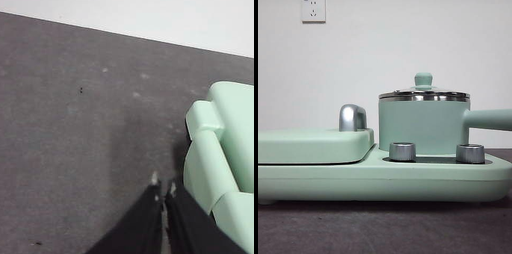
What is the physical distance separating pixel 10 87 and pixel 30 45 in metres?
0.148

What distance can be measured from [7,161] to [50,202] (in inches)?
2.50

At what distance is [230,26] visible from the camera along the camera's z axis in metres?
0.694

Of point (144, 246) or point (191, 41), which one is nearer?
point (144, 246)

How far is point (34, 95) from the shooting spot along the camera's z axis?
1.415 feet

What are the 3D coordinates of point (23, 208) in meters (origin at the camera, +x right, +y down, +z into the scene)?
(-0.080, 0.063, 0.283)

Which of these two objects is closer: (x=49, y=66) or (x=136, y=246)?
(x=136, y=246)

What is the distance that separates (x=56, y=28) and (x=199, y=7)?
0.287m

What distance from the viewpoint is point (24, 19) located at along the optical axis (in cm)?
66.0

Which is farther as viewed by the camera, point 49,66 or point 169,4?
point 169,4

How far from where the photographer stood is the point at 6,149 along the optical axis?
0.338 meters

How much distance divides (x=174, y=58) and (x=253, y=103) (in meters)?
0.338

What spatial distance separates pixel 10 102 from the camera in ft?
1.337

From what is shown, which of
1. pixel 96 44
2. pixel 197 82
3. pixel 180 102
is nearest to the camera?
pixel 180 102

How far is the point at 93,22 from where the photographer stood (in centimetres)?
68.9

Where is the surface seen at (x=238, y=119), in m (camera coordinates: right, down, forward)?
(0.096, -0.007, 0.283)

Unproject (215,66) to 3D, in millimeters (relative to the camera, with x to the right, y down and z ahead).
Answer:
(172, -119, 641)

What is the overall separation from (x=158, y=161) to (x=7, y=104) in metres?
0.184

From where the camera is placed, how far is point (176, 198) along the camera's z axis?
0.102 meters

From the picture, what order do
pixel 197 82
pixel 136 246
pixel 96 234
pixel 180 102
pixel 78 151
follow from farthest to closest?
pixel 197 82
pixel 180 102
pixel 78 151
pixel 96 234
pixel 136 246

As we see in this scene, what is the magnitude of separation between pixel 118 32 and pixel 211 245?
2.175 feet

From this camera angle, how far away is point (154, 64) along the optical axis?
0.591 metres

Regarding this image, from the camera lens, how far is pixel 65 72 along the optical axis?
501 millimetres
